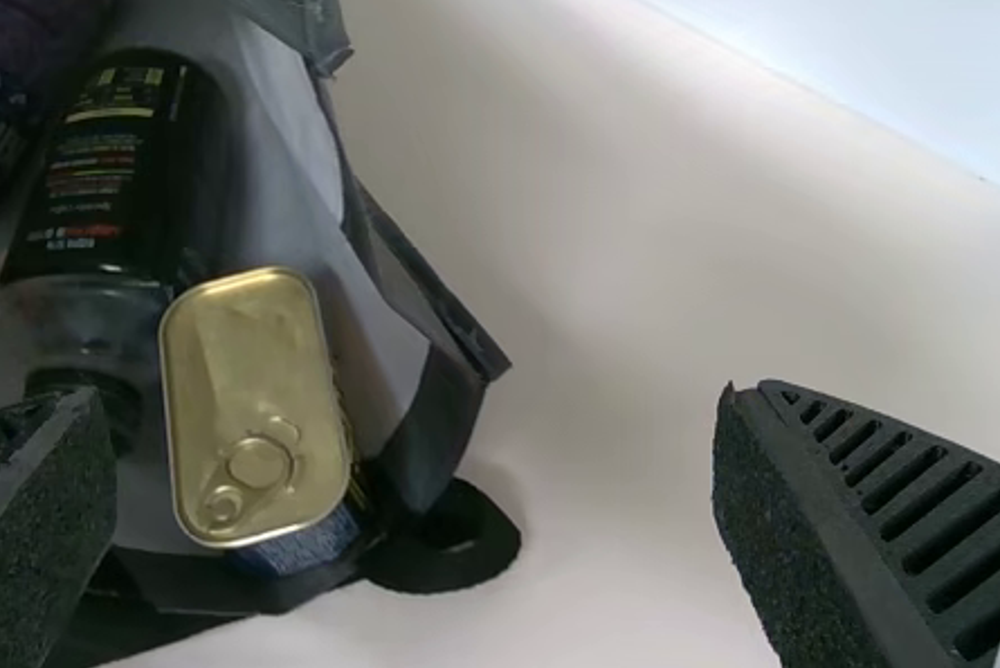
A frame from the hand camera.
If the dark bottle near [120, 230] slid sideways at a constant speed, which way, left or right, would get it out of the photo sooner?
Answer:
Left
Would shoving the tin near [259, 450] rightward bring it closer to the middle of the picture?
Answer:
Yes
